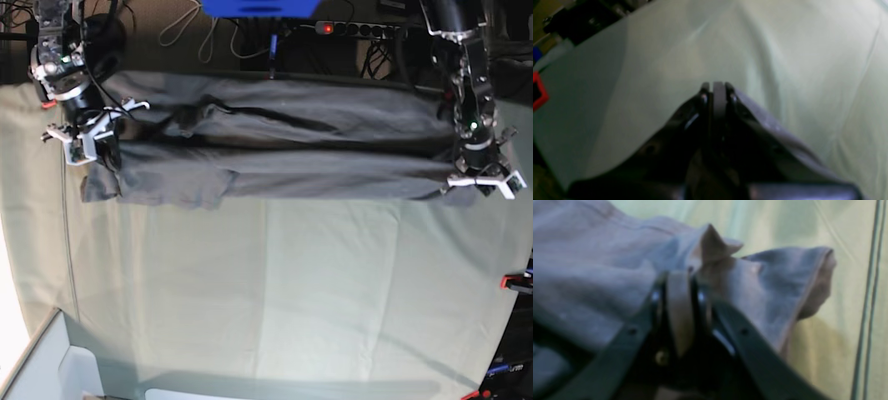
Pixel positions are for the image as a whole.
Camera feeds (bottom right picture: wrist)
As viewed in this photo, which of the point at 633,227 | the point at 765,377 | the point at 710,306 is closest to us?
the point at 765,377

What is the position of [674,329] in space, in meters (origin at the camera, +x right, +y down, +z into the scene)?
(-0.013, 0.011, 0.093)

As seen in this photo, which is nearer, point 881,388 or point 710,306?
point 710,306

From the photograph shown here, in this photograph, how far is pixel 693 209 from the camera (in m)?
0.234

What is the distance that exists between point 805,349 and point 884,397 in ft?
0.214

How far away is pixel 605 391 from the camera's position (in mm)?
58

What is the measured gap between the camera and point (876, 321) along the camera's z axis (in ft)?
0.723

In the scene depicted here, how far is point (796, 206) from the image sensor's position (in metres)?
0.254

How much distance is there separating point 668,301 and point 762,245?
157 millimetres

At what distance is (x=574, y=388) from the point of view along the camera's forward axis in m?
0.059

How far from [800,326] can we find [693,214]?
5.06 inches

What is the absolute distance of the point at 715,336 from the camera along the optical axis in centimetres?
9.0

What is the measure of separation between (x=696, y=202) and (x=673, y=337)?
6.85 inches

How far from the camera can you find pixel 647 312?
0.092 meters

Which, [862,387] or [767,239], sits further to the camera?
[767,239]

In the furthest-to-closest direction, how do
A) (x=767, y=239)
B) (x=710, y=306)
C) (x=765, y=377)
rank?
(x=767, y=239) → (x=710, y=306) → (x=765, y=377)

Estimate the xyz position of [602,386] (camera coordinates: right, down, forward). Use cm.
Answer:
(-2.6, 2.0, 6.0)

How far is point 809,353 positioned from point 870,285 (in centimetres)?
8.6

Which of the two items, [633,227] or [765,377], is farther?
[633,227]

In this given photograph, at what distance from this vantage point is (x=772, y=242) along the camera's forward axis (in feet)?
0.769

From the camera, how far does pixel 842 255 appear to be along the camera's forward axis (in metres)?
0.241

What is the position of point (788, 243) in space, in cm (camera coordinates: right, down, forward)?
(6.7, -4.9, 23.7)

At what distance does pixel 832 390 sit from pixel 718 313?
0.144 m
